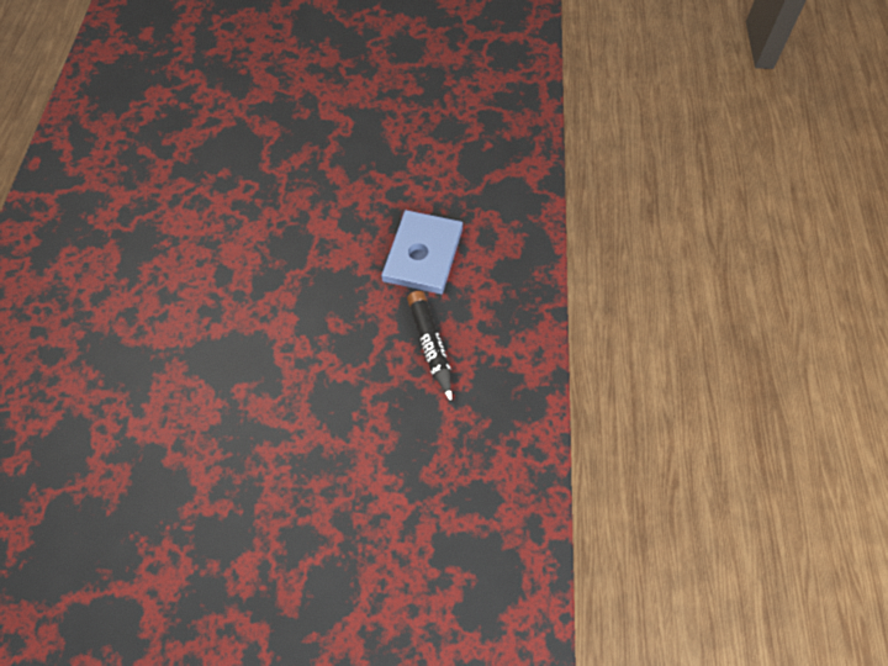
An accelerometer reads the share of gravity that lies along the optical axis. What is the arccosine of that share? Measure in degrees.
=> 28 degrees
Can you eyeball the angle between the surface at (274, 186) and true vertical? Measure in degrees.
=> 90 degrees
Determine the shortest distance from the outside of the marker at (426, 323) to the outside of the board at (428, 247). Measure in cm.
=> 0.9 centimetres
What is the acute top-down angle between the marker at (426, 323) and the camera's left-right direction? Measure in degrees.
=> 73 degrees
